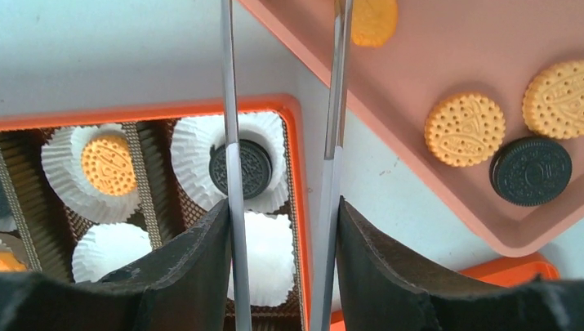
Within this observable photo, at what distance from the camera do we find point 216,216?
0.120 meters

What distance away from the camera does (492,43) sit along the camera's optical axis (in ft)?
0.716

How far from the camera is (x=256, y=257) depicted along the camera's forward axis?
11.48 inches

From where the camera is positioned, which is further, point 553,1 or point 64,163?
point 64,163

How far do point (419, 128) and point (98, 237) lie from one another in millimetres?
268

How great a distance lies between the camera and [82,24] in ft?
0.835

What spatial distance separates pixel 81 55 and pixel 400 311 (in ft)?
0.944

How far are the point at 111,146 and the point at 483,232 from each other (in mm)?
271

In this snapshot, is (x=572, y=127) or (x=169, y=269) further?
(x=572, y=127)

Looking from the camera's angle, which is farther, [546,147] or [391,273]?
[546,147]

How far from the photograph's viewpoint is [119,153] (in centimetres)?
26.4

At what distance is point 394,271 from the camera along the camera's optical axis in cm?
7.8

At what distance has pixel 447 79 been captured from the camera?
0.227m

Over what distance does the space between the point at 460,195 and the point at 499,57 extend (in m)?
0.091

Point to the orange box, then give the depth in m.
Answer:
(102, 115), 0.220 m

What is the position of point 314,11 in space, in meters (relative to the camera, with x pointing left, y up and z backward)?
(-0.014, 0.096, -0.219)

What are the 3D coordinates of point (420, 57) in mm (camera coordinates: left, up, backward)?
(-82, 69, -225)

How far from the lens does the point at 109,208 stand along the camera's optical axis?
0.937ft
